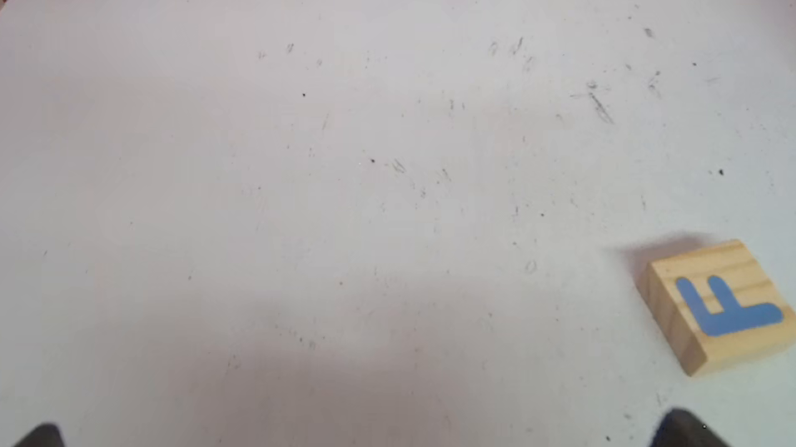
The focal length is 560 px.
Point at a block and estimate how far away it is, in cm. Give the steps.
Position in the image: (726, 318)
Edge pixels: (664, 335), (767, 278)
Size in the image = √((767 - 664)² + (335 - 278)²) = 118 px
Actual size ≈ 3.3 cm
Depth = focal length × actual size / size in the image = 560 × 3.3 / 118 = 15.7 cm
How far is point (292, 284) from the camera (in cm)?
19.0
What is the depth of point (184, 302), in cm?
19.0
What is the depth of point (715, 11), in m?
0.254
